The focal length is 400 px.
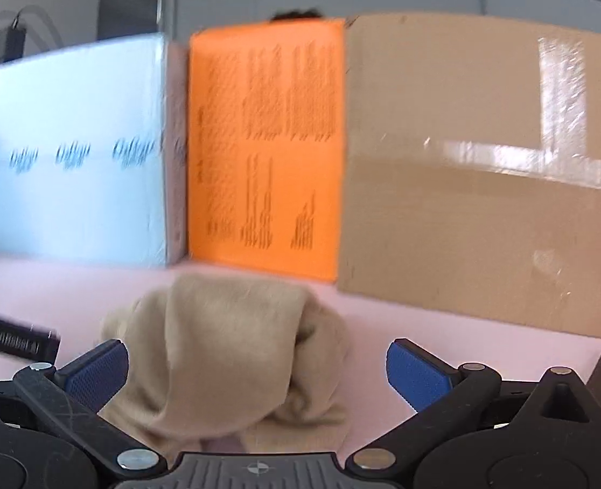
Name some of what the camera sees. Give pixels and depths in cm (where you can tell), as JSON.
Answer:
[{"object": "desk", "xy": [455, 334], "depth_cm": 34.1}, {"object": "beige garment", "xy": [230, 361]}]

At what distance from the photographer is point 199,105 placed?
464 mm

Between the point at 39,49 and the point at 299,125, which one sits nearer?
the point at 299,125

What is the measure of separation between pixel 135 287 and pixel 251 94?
0.832 feet

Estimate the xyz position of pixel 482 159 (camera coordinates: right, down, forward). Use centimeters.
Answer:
(16.7, -7.7, 33.7)

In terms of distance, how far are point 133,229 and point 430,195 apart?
0.342 metres

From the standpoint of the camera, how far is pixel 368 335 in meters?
0.338

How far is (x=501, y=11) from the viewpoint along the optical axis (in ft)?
9.984

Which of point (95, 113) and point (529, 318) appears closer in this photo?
point (529, 318)

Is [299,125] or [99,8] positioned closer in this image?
[299,125]

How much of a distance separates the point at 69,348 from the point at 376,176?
1.028 ft

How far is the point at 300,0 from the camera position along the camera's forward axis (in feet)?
11.571

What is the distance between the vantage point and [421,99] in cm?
34.7

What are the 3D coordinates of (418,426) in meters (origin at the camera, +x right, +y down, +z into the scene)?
(0.023, 0.034, 0.069)

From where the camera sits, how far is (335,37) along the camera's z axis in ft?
1.287

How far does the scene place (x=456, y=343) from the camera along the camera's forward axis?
0.325 m

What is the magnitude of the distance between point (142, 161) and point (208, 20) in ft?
13.376

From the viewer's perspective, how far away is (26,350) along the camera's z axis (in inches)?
7.66
